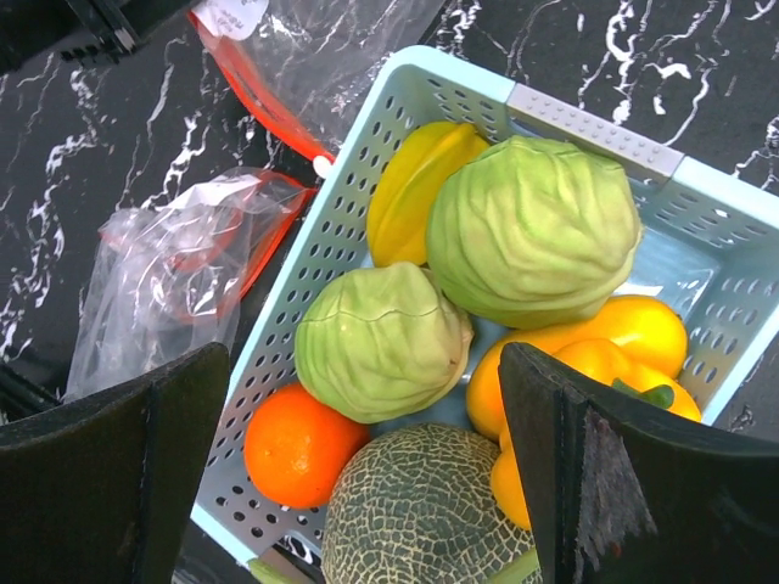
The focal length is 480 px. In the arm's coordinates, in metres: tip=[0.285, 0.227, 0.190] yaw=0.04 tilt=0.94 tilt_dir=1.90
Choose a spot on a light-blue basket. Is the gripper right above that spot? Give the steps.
Light-blue basket: at (707, 260)
Going straight down, the gripper lands at: (436, 332)
Offset right in the picture: about 0.135 m
Offset up in the picture: about 0.038 m
Picture right, in the arm's axes = (cos(yaw), sin(yaw)) = (cos(0.04), sin(0.04)) = (0.999, 0.040)
Picture up, in the arm's axes = (-sin(yaw), cos(yaw)) = (-0.040, 0.999)
Move = offset right * picture right + offset up * picture up = 0.135 * (0.999, 0.040) + 0.038 * (-0.040, 0.999) = (0.133, 0.043) m
Target = tip + move = (0.285, 0.227) + (0.133, 0.043) = (0.418, 0.270) m
Length of the move = sqrt(0.133^2 + 0.043^2) = 0.140 m
Lined up (within 0.02 m)? 0.140 >= 0.02, so no
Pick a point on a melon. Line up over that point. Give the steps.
Melon: at (415, 517)
Going straight down, the gripper lands at: (436, 332)
Offset right in the picture: about -0.004 m
Offset up in the picture: about -0.082 m
Picture right, in the arm's axes = (cos(yaw), sin(yaw)) = (cos(0.04), sin(0.04)) = (0.999, 0.040)
Picture up, in the arm's axes = (-sin(yaw), cos(yaw)) = (-0.040, 0.999)
Move = offset right * picture right + offset up * picture up = -0.004 * (0.999, 0.040) + (-0.082) * (-0.040, 0.999) = (-0.001, -0.082) m
Target = tip + move = (0.285, 0.227) + (-0.001, -0.082) = (0.284, 0.145) m
Length of the move = sqrt((-0.001)^2 + (-0.082)^2) = 0.082 m
Already lined up (within 0.02 m)? 0.082 >= 0.02, so no
